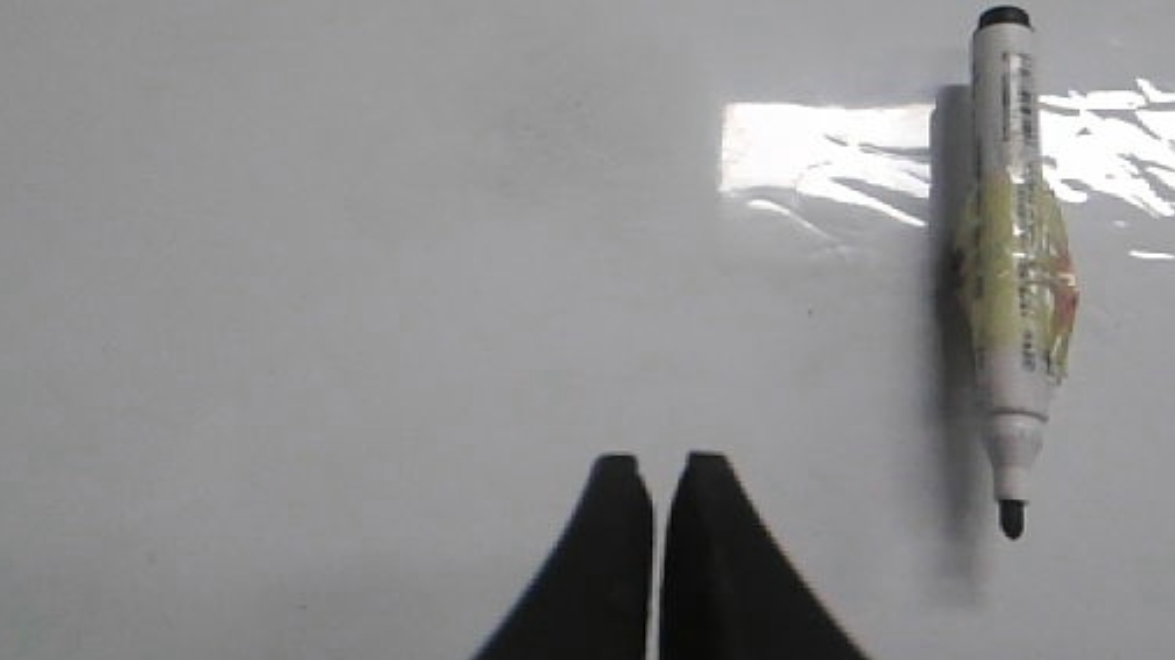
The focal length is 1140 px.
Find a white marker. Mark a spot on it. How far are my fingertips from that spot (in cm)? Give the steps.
Where the fingertips would meet: at (657, 537), depth ≈ 11.6 cm
White marker: at (1018, 287), depth ≈ 26.2 cm
Ahead = object depth - fingertip depth = 26.2 - 11.6 = 14.6 cm
Right of the fingertips ≈ 8.2 cm
Down from the fingertips ≈ -1.6 cm
Distance = √(ahead² + right² + down²) = √(14.6² + 8.2² + (-1.6)²) = 16.8 cm
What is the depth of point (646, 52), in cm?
30.9
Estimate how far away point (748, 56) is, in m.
0.310
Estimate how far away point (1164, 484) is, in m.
0.268
